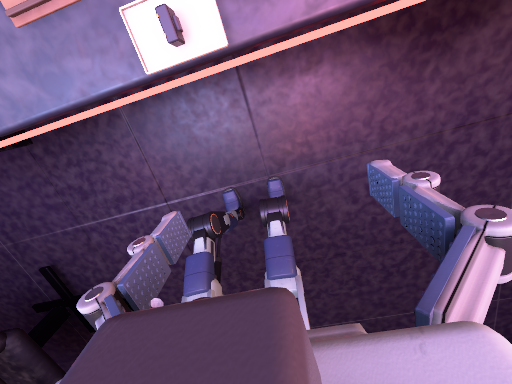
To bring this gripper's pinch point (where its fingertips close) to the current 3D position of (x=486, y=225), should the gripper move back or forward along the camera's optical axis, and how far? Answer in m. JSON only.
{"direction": "back", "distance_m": 0.093}

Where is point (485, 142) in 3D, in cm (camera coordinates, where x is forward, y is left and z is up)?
(110.6, -109.6, 23.6)

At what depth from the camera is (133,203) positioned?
4.405 ft

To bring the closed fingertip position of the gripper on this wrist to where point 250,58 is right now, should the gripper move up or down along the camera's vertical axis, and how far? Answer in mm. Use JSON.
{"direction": "up", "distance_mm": 260}

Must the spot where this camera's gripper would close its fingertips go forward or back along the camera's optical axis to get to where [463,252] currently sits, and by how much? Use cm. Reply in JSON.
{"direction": "back", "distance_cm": 9.9}

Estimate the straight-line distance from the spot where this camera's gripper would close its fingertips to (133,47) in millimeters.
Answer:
377

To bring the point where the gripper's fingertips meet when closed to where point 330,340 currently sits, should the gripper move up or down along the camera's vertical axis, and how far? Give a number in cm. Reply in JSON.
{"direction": "down", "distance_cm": 2.1}

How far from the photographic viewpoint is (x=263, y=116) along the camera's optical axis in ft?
3.649

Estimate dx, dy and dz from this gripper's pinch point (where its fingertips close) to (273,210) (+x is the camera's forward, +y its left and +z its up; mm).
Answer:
(590, -46, -53)

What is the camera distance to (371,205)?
1.268 metres

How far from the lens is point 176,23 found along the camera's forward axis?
0.334m

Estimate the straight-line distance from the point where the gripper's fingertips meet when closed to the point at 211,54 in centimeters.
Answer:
31.6

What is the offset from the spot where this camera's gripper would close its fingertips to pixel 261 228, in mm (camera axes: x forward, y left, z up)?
(1193, -21, -207)

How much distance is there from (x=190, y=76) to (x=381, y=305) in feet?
5.813

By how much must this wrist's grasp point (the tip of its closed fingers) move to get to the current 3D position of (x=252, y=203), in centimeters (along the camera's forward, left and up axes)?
(113.0, 3.1, -5.7)

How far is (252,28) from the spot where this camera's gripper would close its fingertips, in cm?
31.7

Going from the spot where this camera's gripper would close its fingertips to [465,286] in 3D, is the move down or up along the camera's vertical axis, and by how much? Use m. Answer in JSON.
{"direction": "down", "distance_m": 0.020}

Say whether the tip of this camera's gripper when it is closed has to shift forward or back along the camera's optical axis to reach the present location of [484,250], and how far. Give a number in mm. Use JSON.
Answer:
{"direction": "back", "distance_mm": 94}

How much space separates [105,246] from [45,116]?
4.237 ft

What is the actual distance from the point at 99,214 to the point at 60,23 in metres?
1.262
